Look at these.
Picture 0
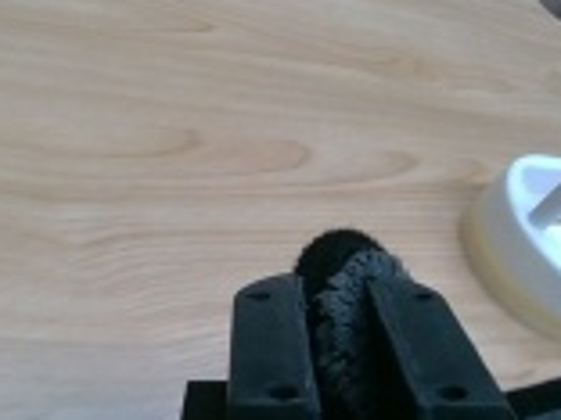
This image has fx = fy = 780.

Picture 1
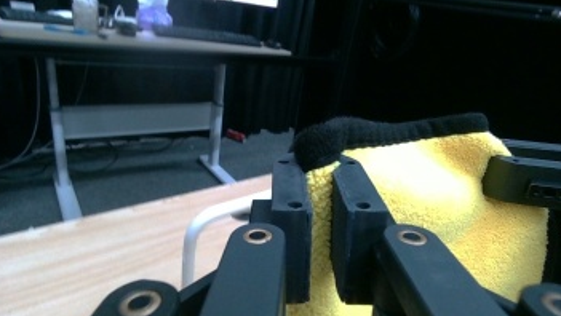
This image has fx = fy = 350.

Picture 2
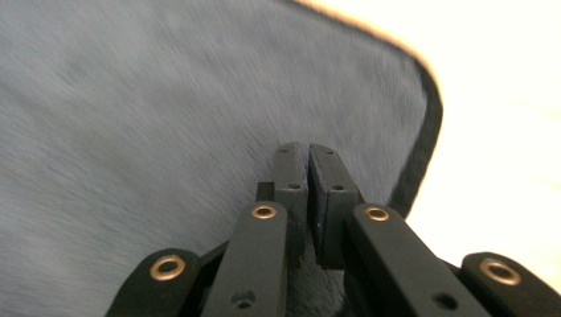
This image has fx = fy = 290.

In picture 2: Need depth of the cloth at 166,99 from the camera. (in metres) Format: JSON {"answer_m": 0.134}
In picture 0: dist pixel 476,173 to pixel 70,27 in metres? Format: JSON {"answer_m": 0.163}
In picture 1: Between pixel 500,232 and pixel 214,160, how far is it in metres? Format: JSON {"answer_m": 1.813}
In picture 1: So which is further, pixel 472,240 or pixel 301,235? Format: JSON {"answer": "pixel 472,240"}
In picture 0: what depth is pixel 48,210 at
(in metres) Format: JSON {"answer_m": 0.205}
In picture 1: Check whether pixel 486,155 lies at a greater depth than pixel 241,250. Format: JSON {"answer": true}
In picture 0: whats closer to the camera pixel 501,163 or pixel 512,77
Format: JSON {"answer": "pixel 501,163"}
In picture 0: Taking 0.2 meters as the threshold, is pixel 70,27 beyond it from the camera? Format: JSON {"answer": true}
